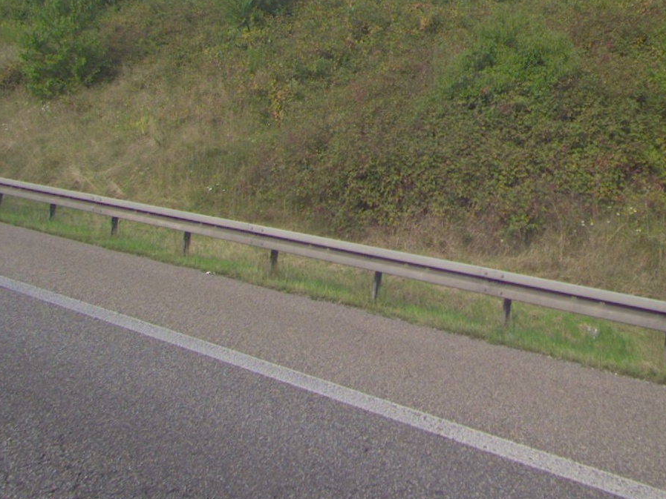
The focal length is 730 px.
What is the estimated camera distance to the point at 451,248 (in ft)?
43.5

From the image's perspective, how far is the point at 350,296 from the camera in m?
10.1

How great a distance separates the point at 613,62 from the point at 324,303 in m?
11.1

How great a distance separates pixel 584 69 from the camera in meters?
16.5

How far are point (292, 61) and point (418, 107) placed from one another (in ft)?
24.4

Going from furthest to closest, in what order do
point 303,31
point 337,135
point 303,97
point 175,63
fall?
1. point 175,63
2. point 303,31
3. point 303,97
4. point 337,135

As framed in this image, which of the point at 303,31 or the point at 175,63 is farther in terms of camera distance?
the point at 175,63

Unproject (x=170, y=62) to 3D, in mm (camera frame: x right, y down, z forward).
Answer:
(-6016, -6831, 28563)

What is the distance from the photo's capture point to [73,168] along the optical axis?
21.4 m

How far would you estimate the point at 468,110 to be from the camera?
51.5 feet

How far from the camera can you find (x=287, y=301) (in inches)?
365

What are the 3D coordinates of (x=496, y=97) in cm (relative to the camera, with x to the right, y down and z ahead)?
(350, -315, 1531)

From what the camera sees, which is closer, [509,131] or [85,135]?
[509,131]

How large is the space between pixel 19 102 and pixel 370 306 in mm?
24095

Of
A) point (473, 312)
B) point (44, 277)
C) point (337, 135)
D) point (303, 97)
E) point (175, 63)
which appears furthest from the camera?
point (175, 63)

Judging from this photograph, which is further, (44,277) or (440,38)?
(440,38)

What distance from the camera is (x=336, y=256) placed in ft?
33.3

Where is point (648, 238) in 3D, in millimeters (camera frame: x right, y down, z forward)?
(5316, -159, 11742)

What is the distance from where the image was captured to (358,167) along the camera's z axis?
14.5 m

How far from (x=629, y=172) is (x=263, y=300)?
8209 mm

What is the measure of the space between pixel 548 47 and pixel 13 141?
1806 centimetres

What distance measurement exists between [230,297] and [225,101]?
15.1 m

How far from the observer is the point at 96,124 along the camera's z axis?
24556mm
